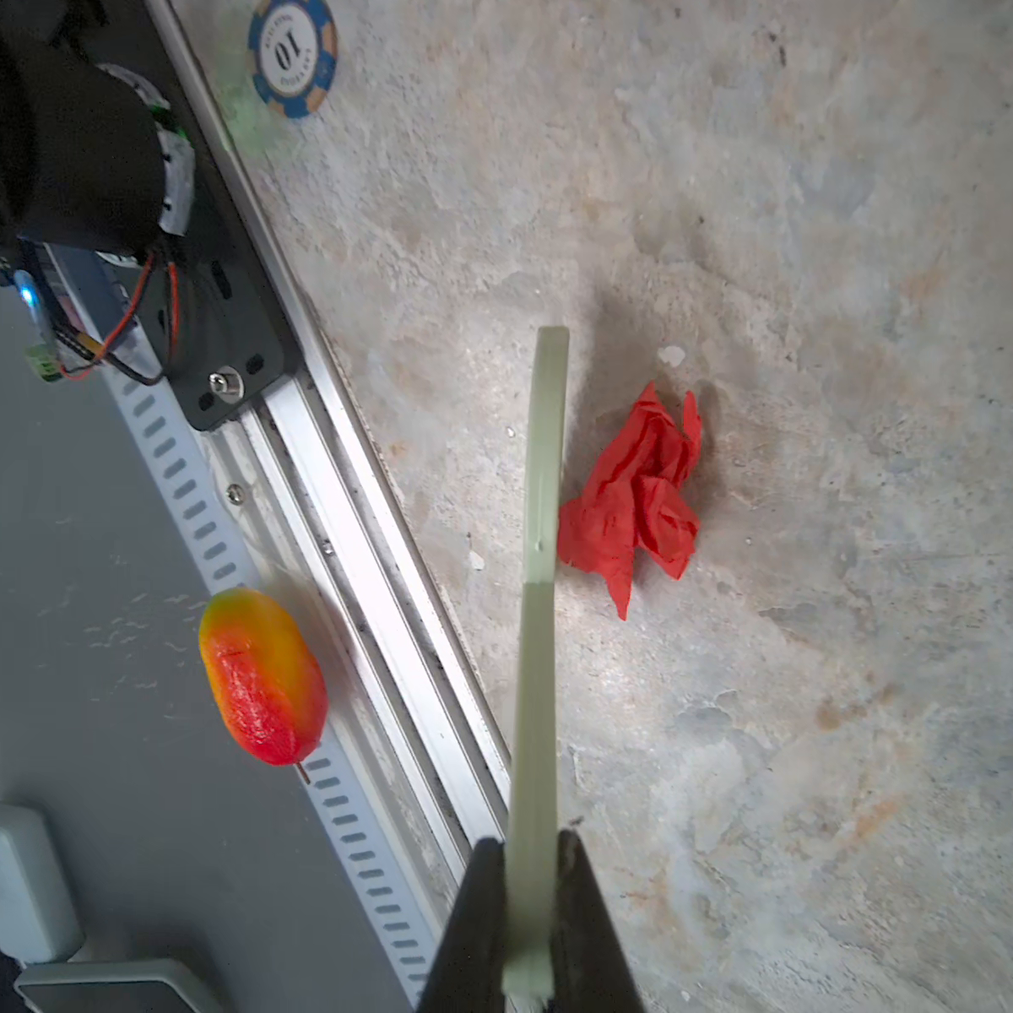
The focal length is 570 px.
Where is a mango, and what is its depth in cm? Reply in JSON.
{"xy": [263, 669], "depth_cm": 25.1}
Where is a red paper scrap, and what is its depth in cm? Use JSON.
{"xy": [629, 511], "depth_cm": 19.8}
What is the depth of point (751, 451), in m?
0.199
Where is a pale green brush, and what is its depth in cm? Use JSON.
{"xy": [533, 807], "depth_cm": 8.6}
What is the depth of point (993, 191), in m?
0.160
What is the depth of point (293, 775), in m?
0.320
